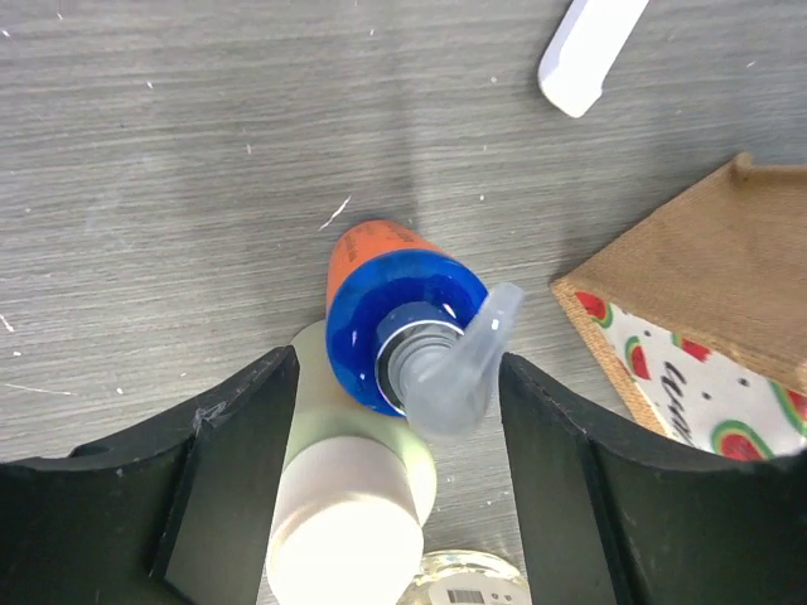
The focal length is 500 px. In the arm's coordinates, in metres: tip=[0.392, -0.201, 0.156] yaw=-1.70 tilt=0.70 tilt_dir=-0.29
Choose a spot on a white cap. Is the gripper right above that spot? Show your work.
White cap: at (347, 517)
Going straight down, the gripper lands at: (396, 360)
Offset right in the image ≈ -0.015 m
Offset up in the image ≈ -0.040 m
Image right, in the arm's axes = (cos(yaw), sin(yaw)) = (cos(-1.70), sin(-1.70)) = (-0.129, -0.992)
Image up, in the arm's axes = (-sin(yaw), cos(yaw)) = (0.992, -0.129)
Move = offset right · image right + offset up · image up = -0.015 · (-0.129, -0.992) + (-0.040) · (0.992, -0.129) = (-0.038, 0.020) m
Goal = tip + move = (0.392, -0.201) + (-0.038, 0.020) = (0.354, -0.181) m
Length of the move = √((-0.038)² + 0.020²) = 0.043 m
Lined up (within 0.02 m)? 0.043 ≥ 0.02, so no
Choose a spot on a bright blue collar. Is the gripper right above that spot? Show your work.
Bright blue collar: at (372, 270)
Going straight down, the gripper lands at: (396, 360)
Offset right in the image ≈ -0.006 m
Offset up in the image ≈ 0.026 m
Image right, in the arm's axes = (cos(yaw), sin(yaw)) = (cos(-1.70), sin(-1.70)) = (-0.129, -0.992)
Image up, in the arm's axes = (-sin(yaw), cos(yaw)) = (0.992, -0.129)
Move = offset right · image right + offset up · image up = -0.006 · (-0.129, -0.992) + 0.026 · (0.992, -0.129) = (0.027, 0.003) m
Goal = tip + move = (0.392, -0.201) + (0.027, 0.003) = (0.419, -0.198) m
Length of the move = √(0.027² + 0.003²) = 0.027 m
Lined up (within 0.02 m)? 0.027 ≥ 0.02, so no
